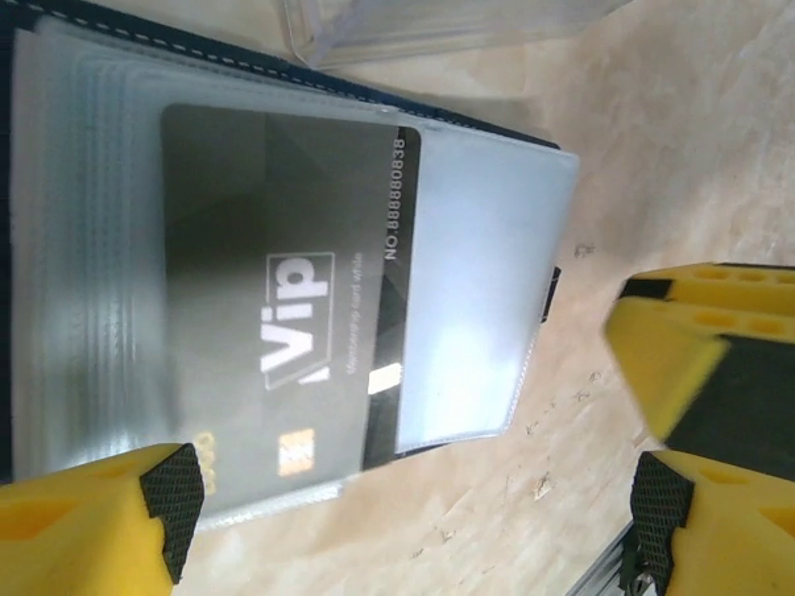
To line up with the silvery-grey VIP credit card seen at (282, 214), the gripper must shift left.
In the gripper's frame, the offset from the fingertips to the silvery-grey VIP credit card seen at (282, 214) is 2.8 cm to the left, 3.8 cm up and 3.1 cm forward.
